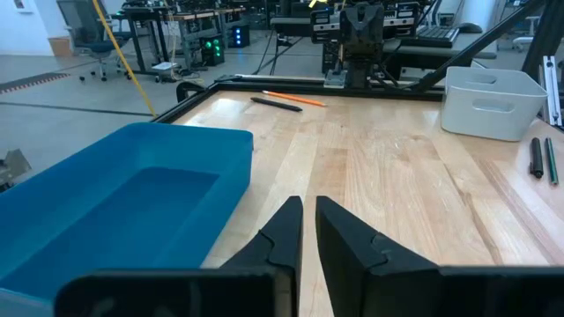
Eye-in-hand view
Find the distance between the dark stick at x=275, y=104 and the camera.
It's about 65.0 cm away.
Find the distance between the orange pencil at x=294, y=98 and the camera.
It's about 68.6 cm away.
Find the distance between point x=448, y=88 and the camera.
It's about 48.7 cm away.
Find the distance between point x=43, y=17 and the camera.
It's about 471.5 cm away.
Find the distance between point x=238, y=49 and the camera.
It's about 555.7 cm away.
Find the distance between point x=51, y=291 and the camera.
It's about 24.6 cm away.
